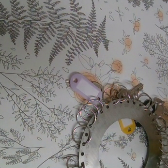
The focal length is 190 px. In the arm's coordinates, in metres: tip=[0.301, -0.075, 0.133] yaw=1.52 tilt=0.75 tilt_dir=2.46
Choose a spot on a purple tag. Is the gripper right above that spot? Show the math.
Purple tag: at (85, 87)
Where the gripper would land: (28, 140)
Error right in the image ≈ 0.066 m
Error up in the image ≈ 0.059 m
Image right, in the arm's axes = (cos(yaw), sin(yaw)) = (cos(1.52), sin(1.52)) = (0.051, 0.999)
Image up, in the arm's axes = (-sin(yaw), cos(yaw)) = (-0.999, 0.051)
Move = error right * image right + error up * image up = 0.066 * (0.051, 0.999) + 0.059 * (-0.999, 0.051) = (-0.056, 0.069) m
Target = tip + move = (0.301, -0.075) + (-0.056, 0.069) = (0.245, -0.006) m
Length of the move = sqrt((-0.056)^2 + 0.069^2) = 0.089 m
Lined up (within 0.02 m)? 0.089 >= 0.02, so no
